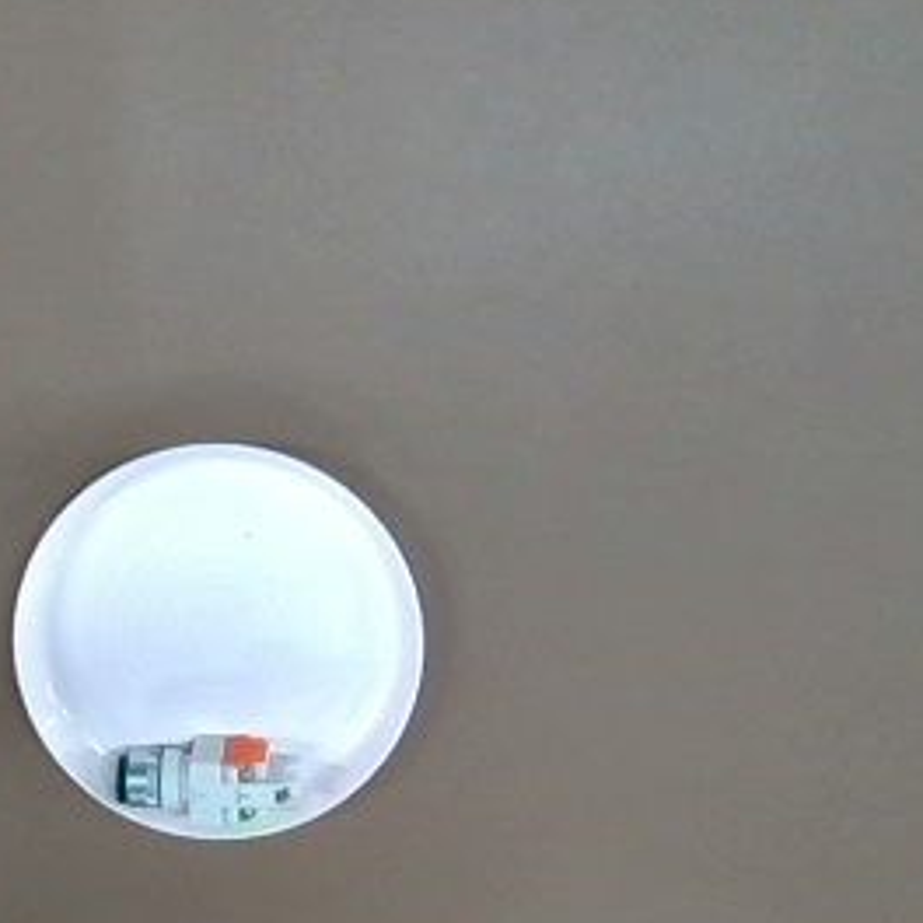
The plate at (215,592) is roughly 18 cm across.
